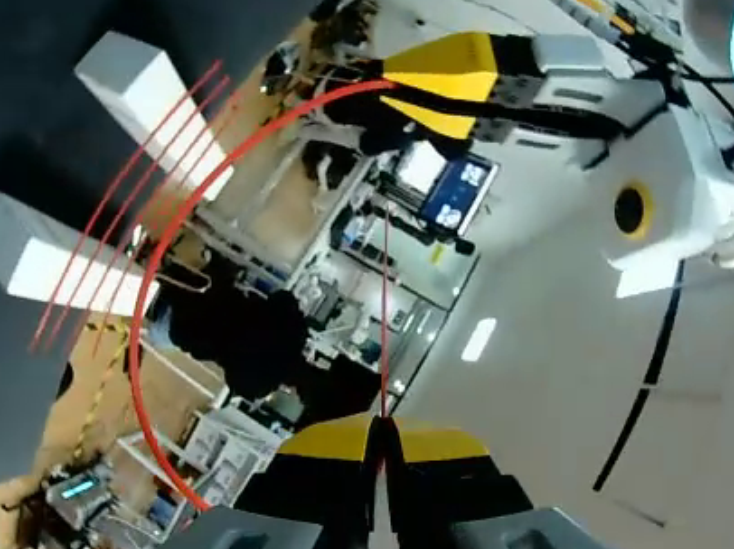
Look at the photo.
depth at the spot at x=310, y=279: 2.07 m
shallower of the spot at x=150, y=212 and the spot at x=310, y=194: The spot at x=150, y=212
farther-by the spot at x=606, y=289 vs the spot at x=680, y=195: 2.38 m
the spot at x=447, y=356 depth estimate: 5.89 m
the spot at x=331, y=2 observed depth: 1.45 m
